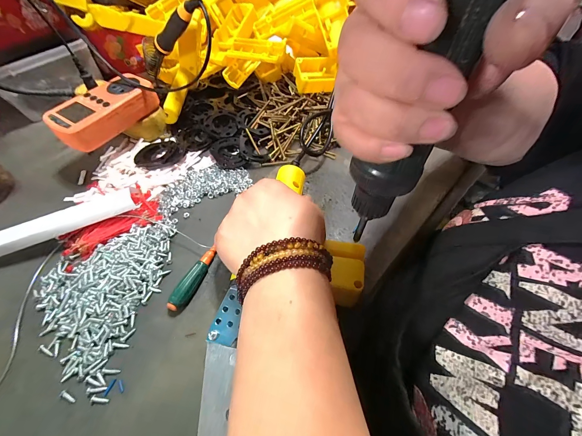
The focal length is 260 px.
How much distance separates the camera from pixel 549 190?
0.648ft

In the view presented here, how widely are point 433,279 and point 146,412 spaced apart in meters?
0.26

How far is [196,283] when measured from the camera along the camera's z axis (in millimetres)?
253

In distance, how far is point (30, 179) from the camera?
1.189 ft

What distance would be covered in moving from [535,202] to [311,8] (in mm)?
410

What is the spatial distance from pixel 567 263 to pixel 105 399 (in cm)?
34.5

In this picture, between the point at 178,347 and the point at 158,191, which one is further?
the point at 158,191

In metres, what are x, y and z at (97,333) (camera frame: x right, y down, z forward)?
(-0.175, 0.104, 0.234)

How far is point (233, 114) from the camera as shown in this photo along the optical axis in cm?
40.0

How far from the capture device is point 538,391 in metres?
0.13

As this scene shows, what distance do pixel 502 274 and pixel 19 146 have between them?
0.64 metres

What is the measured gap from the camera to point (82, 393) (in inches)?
8.33

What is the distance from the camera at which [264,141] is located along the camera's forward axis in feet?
1.24

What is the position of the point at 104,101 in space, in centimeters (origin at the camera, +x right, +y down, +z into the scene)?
(-23.7, -14.8, 32.8)

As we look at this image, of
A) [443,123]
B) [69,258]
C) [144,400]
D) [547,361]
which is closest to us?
[443,123]

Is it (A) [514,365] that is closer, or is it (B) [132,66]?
(A) [514,365]

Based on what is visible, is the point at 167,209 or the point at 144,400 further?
the point at 167,209

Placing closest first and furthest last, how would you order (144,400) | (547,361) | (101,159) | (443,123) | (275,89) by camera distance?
(443,123), (547,361), (144,400), (101,159), (275,89)

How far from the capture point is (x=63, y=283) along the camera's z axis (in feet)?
0.86

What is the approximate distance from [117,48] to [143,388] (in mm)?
574

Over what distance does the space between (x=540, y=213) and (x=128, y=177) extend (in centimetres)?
42.2

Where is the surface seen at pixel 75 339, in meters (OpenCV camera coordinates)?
(-0.196, 0.110, 0.235)

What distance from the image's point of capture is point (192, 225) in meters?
0.30
